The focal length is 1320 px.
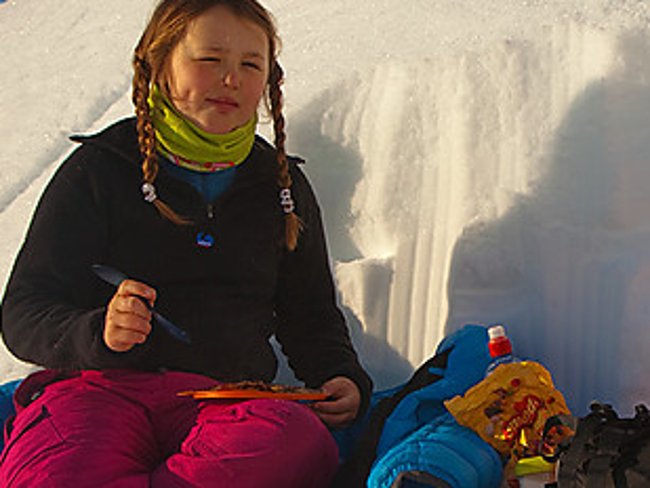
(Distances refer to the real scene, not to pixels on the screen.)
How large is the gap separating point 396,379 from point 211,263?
0.60m

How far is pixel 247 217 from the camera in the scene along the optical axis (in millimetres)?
3051

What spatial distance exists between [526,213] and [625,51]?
19.8 inches

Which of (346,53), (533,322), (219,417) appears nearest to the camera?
(219,417)

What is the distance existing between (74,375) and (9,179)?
63.3 inches

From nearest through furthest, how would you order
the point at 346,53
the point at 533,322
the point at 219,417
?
the point at 219,417, the point at 533,322, the point at 346,53

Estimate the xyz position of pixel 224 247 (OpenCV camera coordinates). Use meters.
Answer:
(-0.22, 0.01, 3.00)

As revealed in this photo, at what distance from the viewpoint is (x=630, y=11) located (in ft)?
11.4

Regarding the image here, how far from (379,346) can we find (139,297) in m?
0.92

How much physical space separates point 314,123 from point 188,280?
2.78 ft

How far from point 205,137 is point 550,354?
937 millimetres

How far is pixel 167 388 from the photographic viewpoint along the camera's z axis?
9.20 feet

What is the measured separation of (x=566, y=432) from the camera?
262cm

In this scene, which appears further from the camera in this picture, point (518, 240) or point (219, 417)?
point (518, 240)

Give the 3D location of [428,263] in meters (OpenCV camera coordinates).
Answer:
(0.26, 0.05, 3.37)

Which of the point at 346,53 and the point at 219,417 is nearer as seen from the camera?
the point at 219,417

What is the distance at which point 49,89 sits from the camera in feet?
15.5

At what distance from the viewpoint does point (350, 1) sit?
13.5 feet

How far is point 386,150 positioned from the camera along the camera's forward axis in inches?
140

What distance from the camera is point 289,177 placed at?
10.3 ft

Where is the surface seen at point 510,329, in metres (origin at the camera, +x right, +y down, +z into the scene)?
(0.45, 0.20, 3.17)

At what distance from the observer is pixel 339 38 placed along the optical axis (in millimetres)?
3906
